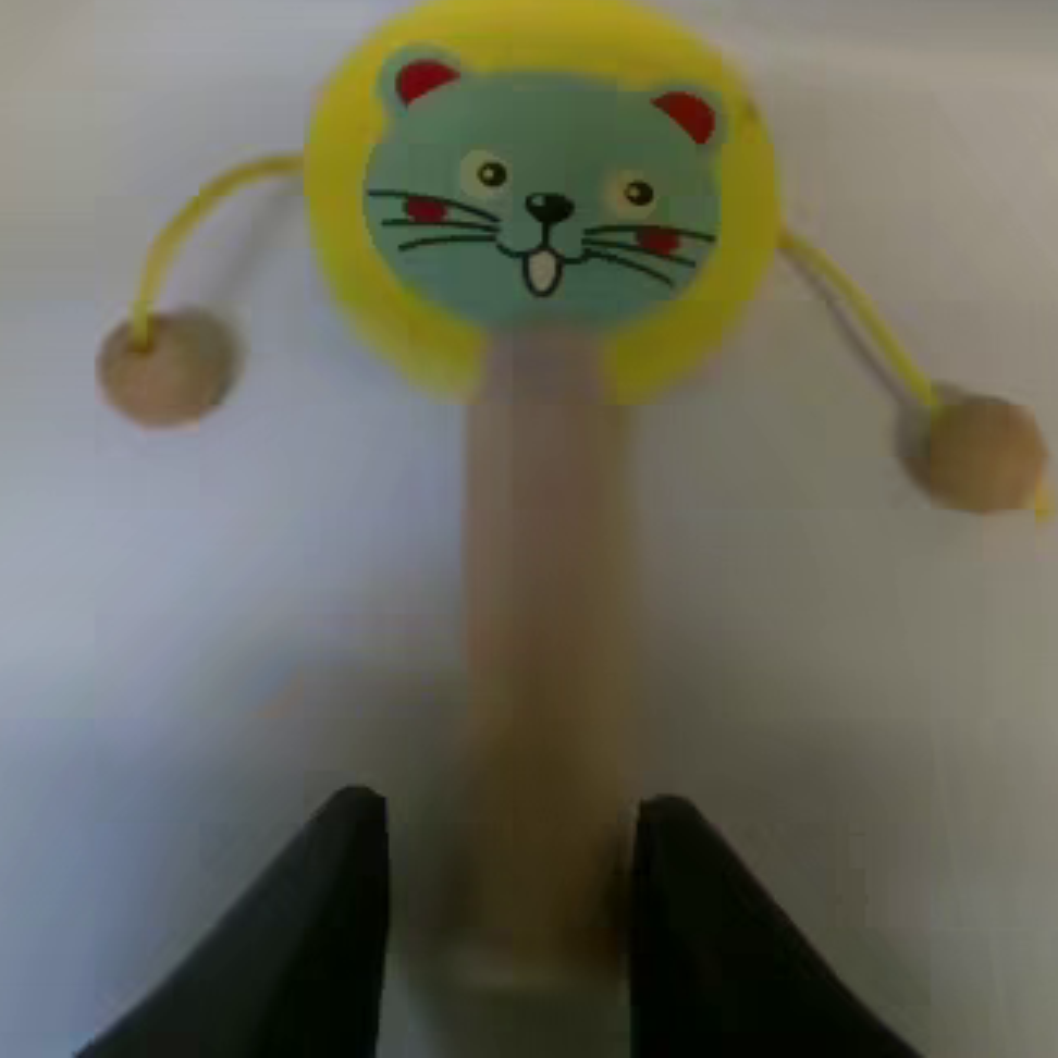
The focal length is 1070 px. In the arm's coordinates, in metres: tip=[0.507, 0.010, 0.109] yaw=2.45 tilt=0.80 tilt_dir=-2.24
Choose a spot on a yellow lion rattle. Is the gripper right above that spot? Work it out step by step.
Yellow lion rattle: pixel (540, 177)
Where the gripper would land: (510, 808)
Error right in the picture ≈ 0.001 m
Error up in the picture ≈ 0.053 m
Picture right, in the arm's axes = (cos(yaw), sin(yaw)) = (cos(2.45), sin(2.45)) = (-0.770, 0.638)
Picture up, in the arm's axes = (-sin(yaw), cos(yaw)) = (-0.638, -0.770)
Move = error right × picture right + error up × picture up = 0.001 × (-0.770, 0.638) + 0.053 × (-0.638, -0.770) = (-0.035, -0.040) m
New position = tip + move = (0.507, 0.010) + (-0.035, -0.040) = (0.472, -0.030) m
Distance to move = √((-0.035)² + (-0.040)²) = 0.053 m
Lined up (within 0.02 m)? 0.053 ≥ 0.02, so no
